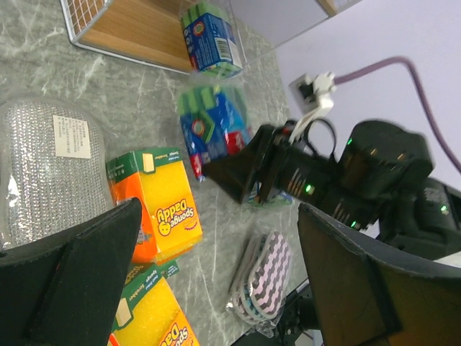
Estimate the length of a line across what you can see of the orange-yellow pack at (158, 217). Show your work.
Physical span ≈ 12.7 cm
Opposite edges: (139, 150), (171, 259)
Apparent span = sqrt((171 - 139)^2 + (259 - 150)^2) = 114 px
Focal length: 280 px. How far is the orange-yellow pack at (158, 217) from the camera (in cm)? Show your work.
Depth = focal length * physical span / apparent span = 280 * 12.7 / 114 = 31.2 cm
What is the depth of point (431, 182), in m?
0.301
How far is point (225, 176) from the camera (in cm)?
35.9
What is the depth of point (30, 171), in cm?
22.9
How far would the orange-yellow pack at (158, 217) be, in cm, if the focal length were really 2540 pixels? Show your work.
Depth = focal length * physical span / apparent span = 2540 * 12.7 / 114 = 283.0 cm
